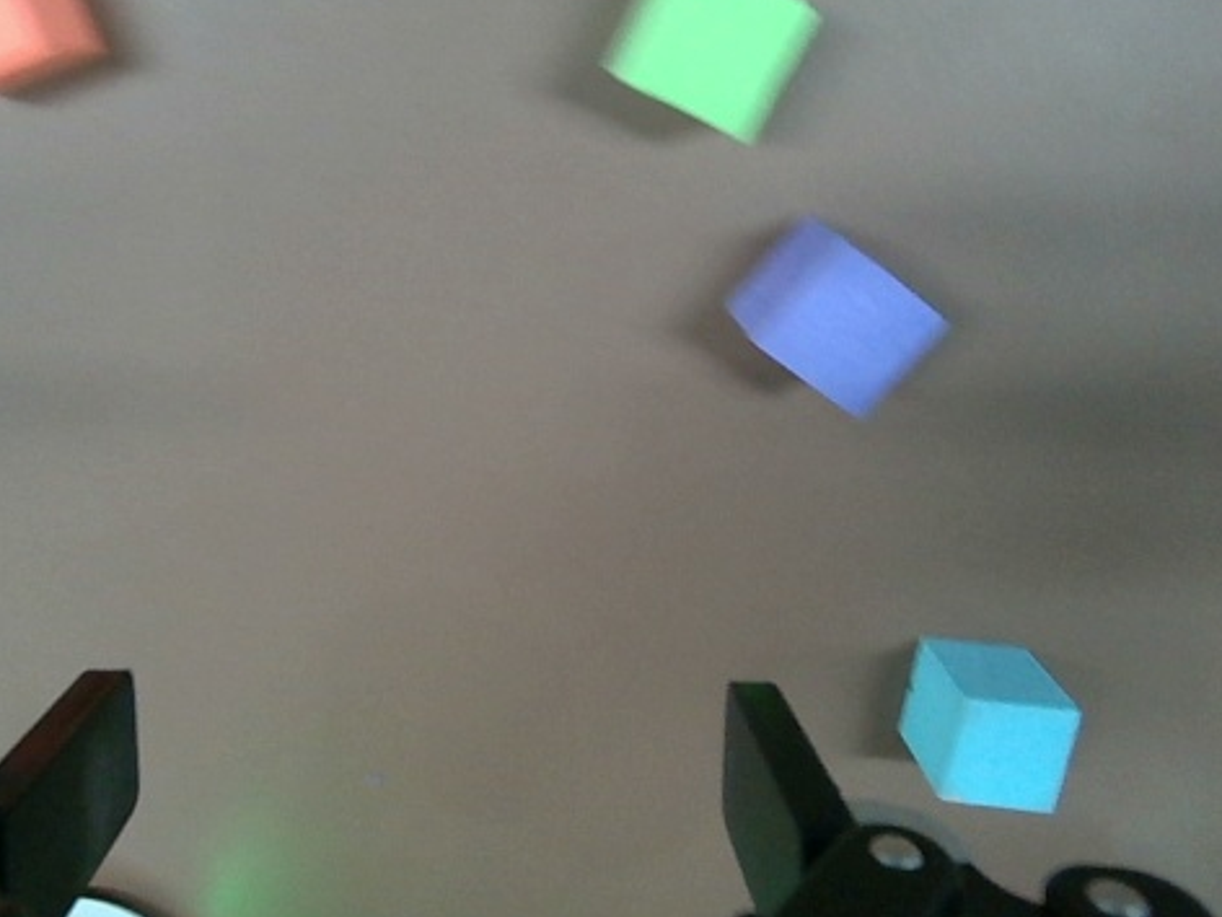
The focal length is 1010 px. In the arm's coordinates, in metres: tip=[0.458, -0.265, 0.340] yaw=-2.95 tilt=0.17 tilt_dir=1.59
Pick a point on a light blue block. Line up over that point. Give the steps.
Light blue block: pixel (990, 729)
Where the gripper would land: (495, 295)
Offset right in the picture ≈ 0.245 m
Offset up in the picture ≈ -0.208 m
Picture right, in the arm's axes = (cos(yaw), sin(yaw)) = (cos(-2.95), sin(-2.95)) = (-0.982, -0.190)
Picture up, in the arm's axes = (-sin(yaw), cos(yaw)) = (0.190, -0.982)
Move = offset right * picture right + offset up * picture up = 0.245 * (-0.982, -0.190) + (-0.208) * (0.190, -0.982) = (-0.280, 0.158) m
Target = tip + move = (0.458, -0.265) + (-0.280, 0.158) = (0.178, -0.107) m
Distance to move = sqrt((-0.280)^2 + 0.158^2) = 0.322 m
Lined up before the move (within 0.02 m)? 0.322 >= 0.02, so no
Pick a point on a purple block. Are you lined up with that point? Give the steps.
Purple block: pixel (816, 301)
Where the gripper would land: (495, 295)
Offset right in the picture ≈ 0.142 m
Offset up in the picture ≈ 0.010 m
Picture right, in the arm's axes = (cos(yaw), sin(yaw)) = (cos(-2.95), sin(-2.95)) = (-0.982, -0.190)
Picture up, in the arm's axes = (-sin(yaw), cos(yaw)) = (0.190, -0.982)
Move = offset right * picture right + offset up * picture up = 0.142 * (-0.982, -0.190) + 0.010 * (0.190, -0.982) = (-0.138, -0.037) m
Target = tip + move = (0.458, -0.265) + (-0.138, -0.037) = (0.320, -0.302) m
Distance to move = sqrt((-0.138)^2 + (-0.037)^2) = 0.143 m
Lined up (within 0.02 m)? 0.143 >= 0.02, so no
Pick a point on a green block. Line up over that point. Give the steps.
Green block: pixel (713, 40)
Where the gripper would land: (495, 295)
Offset right in the picture ≈ 0.092 m
Offset up in the picture ≈ 0.119 m
Picture right, in the arm's axes = (cos(yaw), sin(yaw)) = (cos(-2.95), sin(-2.95)) = (-0.982, -0.190)
Picture up, in the arm's axes = (-sin(yaw), cos(yaw)) = (0.190, -0.982)
Move = offset right * picture right + offset up * picture up = 0.092 * (-0.982, -0.190) + 0.119 * (0.190, -0.982) = (-0.068, -0.134) m
Target = tip + move = (0.458, -0.265) + (-0.068, -0.134) = (0.390, -0.399) m
Distance to move = sqrt((-0.068)^2 + (-0.134)^2) = 0.150 m
Lined up before the move (within 0.02 m)? 0.150 >= 0.02, so no
